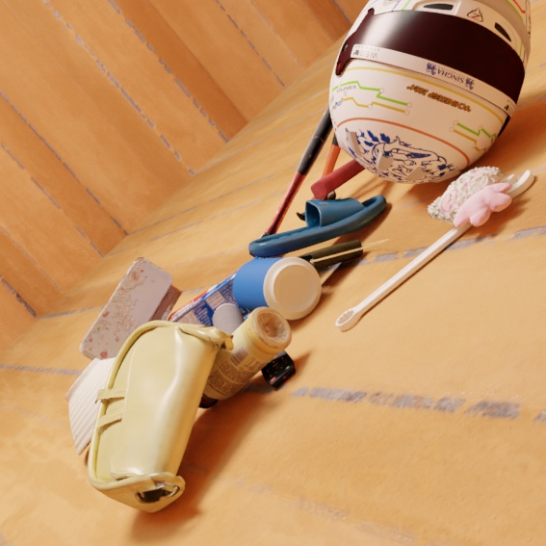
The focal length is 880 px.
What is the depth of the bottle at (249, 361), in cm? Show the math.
Edge pixels: (200, 406), (286, 320)
True size ≈ 14.4 cm
Apparent size = √((286 - 200)² + (406 - 320)²) = 122 px
Depth = focal length × true size / apparent size = 880 × 14.4 / 122 = 103.9 cm
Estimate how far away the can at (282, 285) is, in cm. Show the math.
Edge pixels: (231, 287), (321, 287)
True size ≈ 11.9 cm
Apparent size = 321 - 231 = 90 px
Depth = focal length × true size / apparent size = 880 × 11.9 / 90 = 116.4 cm
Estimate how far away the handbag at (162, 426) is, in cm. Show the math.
Edge pixels: (179, 323), (121, 503)
True size ≈ 21.0 cm
Apparent size = √((179 - 121)² + (503 - 323)²) = 189 px
Depth = focal length × true size / apparent size = 880 × 21.0 / 189 = 97.8 cm
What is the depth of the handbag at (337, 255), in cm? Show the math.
Edge pixels: (308, 262), (387, 240)
True size ≈ 10.4 cm
Apparent size = √((387 - 308)² + (262 - 240)²) = 82 px
Depth = focal length × true size / apparent size = 880 × 10.4 / 82 = 111.6 cm
